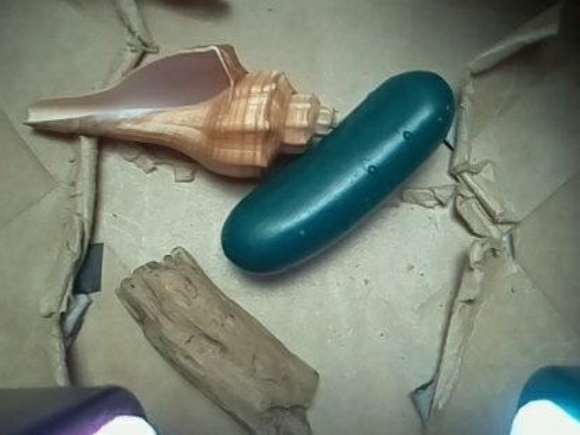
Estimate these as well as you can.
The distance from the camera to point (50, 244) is 129 mm.
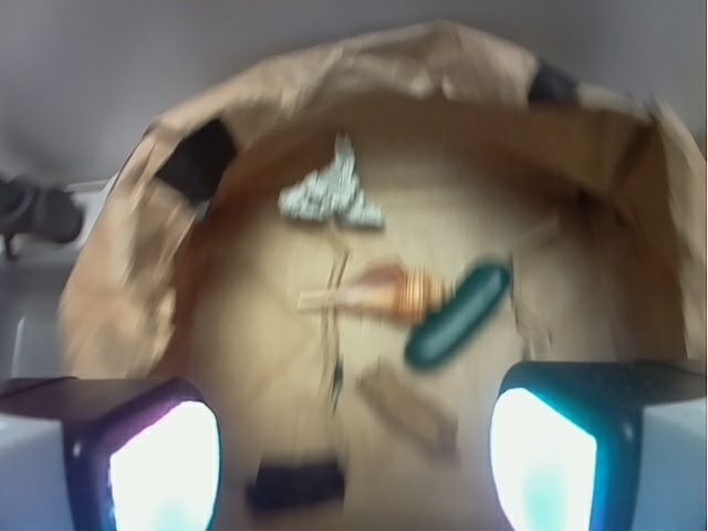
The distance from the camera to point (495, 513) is 179 mm.
